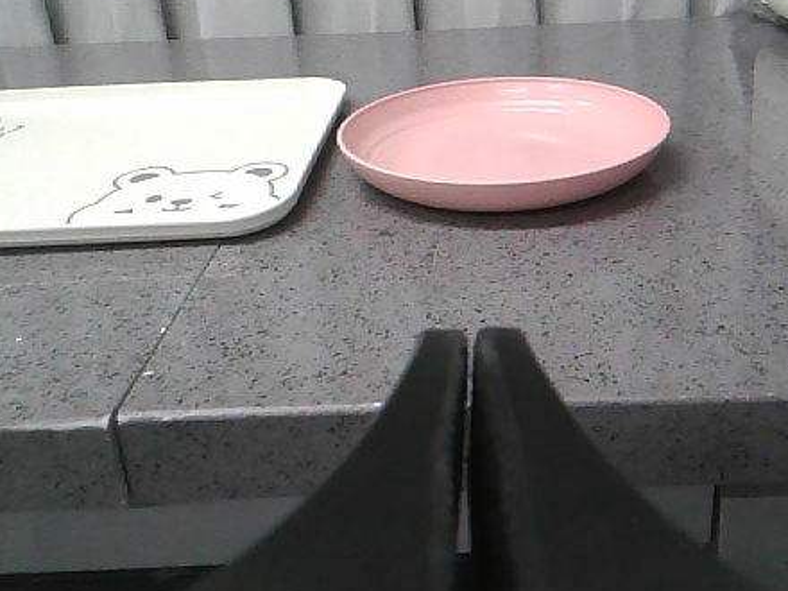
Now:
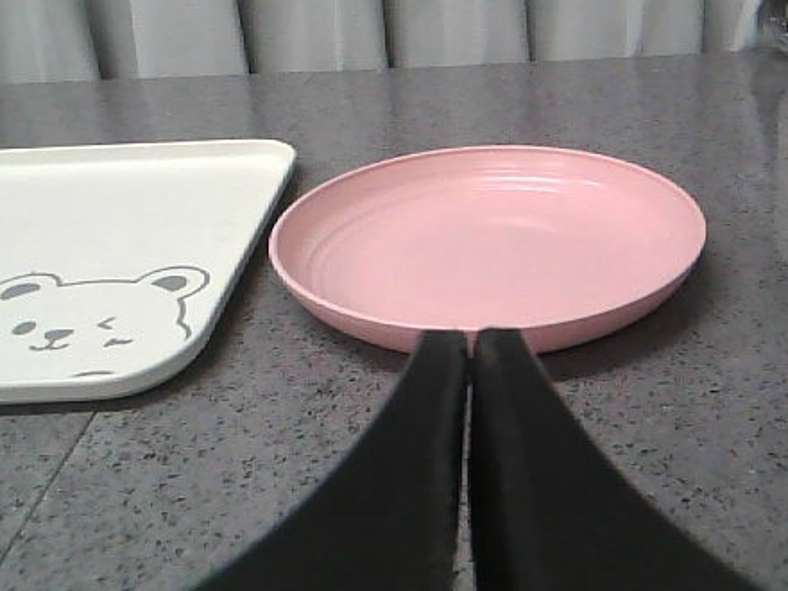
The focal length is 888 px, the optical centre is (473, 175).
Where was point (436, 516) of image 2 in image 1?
on the gripper
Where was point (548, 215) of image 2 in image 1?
[551, 127]
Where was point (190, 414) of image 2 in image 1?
[289, 246]
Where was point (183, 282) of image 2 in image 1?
[269, 171]
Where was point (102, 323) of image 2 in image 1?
[213, 195]
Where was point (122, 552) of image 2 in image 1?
[256, 314]
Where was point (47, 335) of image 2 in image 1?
[173, 202]
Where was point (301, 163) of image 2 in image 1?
[348, 98]
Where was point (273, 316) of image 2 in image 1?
[340, 192]
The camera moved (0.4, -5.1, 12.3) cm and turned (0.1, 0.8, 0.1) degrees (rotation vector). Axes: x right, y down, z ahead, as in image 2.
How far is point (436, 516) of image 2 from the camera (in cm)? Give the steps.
Match in image 1: it moves with the camera, so can't triangulate
Depth by eye ≈ 7.4 cm
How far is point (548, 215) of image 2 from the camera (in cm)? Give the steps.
Match in image 1: (551, 127)
Lens distortion: small
With the camera's turn undone = (551, 127) rotated by (-0.1, -0.8, -0.1) degrees = (538, 128)
Disparity in y = 128 - 215 = -87 px
Pixels from centre = 128 - 175 = -47 px
Depth = (focal length * move down - pixels from centre * move ahead) / disparity = (888 * (-5.1) - (-47) * 12.3) / (-87) = (-4528.8 - (-578.1)) / (-87) = -3950.7 / (-87) = 45.4 cm
